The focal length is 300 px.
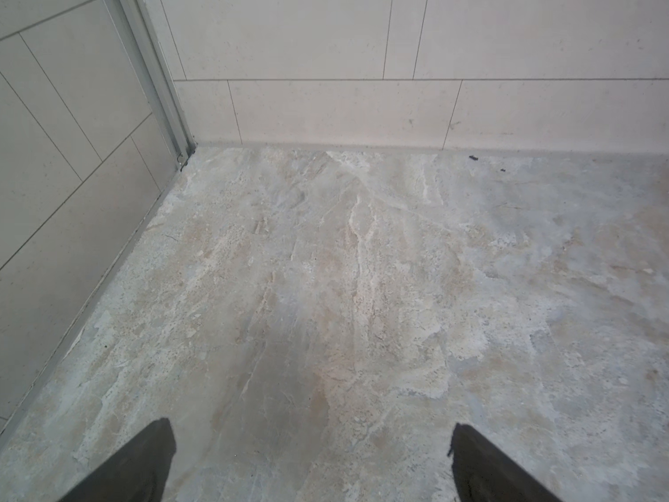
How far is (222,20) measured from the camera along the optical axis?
339 millimetres

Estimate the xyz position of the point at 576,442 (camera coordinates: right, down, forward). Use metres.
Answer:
(0.154, 0.114, 0.197)

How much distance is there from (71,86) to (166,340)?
0.253 meters

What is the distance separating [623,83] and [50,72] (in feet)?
1.968

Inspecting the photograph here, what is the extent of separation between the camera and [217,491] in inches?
7.06

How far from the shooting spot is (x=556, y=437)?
0.651 ft

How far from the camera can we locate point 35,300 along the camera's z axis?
25.0 centimetres

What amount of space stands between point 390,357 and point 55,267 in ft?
1.036

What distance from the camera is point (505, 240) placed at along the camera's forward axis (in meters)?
0.299

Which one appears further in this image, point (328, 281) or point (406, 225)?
point (406, 225)

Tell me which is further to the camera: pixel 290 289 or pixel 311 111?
pixel 311 111

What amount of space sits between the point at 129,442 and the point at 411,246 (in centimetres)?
26.2

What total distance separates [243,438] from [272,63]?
1.236 ft

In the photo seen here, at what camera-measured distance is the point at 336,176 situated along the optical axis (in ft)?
1.218

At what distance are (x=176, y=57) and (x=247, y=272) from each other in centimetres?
28.9

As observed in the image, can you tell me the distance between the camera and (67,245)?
0.277m

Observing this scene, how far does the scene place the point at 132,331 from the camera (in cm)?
24.7

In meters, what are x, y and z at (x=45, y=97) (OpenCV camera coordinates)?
(-0.261, -0.130, 0.255)

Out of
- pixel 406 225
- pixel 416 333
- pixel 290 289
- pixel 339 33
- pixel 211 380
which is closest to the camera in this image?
pixel 211 380

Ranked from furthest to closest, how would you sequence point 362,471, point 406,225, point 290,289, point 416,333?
point 406,225
point 290,289
point 416,333
point 362,471

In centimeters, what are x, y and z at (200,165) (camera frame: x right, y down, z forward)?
(-18.7, -11.0, 40.3)

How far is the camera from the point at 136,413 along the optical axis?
0.677 feet

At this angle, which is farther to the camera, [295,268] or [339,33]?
[339,33]
